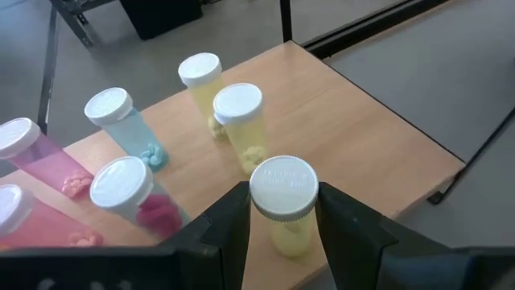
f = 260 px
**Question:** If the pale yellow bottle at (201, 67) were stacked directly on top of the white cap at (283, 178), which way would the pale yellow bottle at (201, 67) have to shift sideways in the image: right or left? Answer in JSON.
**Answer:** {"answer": "right"}

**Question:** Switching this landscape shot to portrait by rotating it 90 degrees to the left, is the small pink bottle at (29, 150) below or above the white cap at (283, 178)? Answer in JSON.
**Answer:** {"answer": "below"}

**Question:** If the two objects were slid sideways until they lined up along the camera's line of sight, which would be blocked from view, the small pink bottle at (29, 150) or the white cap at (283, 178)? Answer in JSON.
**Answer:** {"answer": "the small pink bottle"}

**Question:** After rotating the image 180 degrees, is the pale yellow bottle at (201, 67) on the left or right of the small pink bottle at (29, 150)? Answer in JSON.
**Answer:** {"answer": "left"}

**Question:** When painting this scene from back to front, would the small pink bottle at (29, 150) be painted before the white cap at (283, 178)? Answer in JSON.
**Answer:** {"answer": "yes"}

